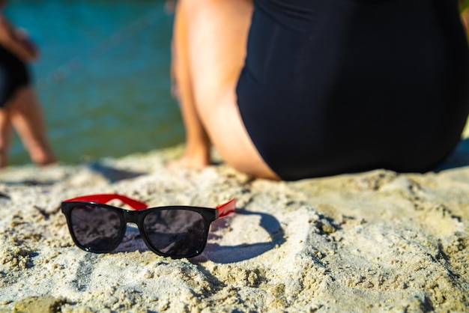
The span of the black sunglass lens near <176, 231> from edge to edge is 58 millimeters.
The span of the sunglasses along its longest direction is 150 millimeters.
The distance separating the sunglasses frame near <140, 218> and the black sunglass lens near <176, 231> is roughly 35 millimeters.
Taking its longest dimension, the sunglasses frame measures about 156 millimeters.
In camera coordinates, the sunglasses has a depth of 705 millimeters.
